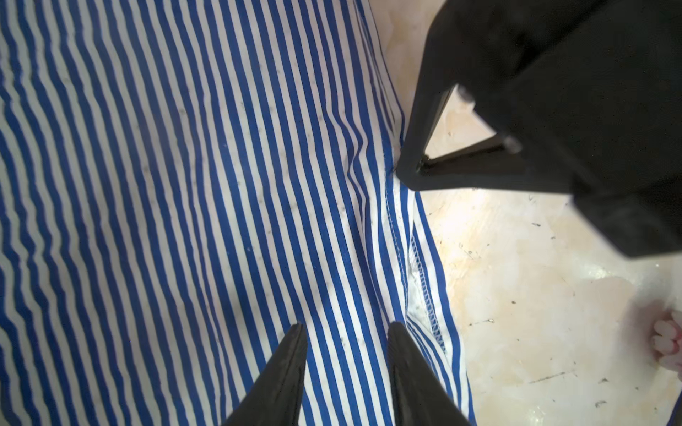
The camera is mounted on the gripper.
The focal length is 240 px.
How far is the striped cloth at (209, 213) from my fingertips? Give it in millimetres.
101 millimetres, roughly.

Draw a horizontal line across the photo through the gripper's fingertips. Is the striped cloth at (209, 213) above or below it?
The striped cloth at (209, 213) appears above the gripper's fingertips in the photo.

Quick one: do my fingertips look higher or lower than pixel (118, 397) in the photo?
In the photo, the fingertips appear higher than pixel (118, 397).

